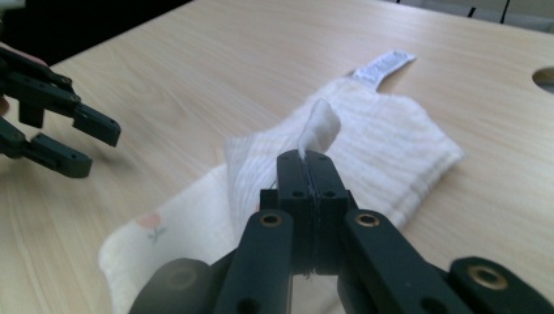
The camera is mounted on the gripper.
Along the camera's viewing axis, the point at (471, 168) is 21.6 cm out.
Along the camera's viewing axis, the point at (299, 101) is 29.6 cm out.
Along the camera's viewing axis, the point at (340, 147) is 24.8 cm out.
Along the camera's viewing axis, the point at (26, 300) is 19.6 cm out.
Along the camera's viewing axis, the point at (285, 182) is 8.9 cm out.
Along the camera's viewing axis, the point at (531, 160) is 21.3 cm out.
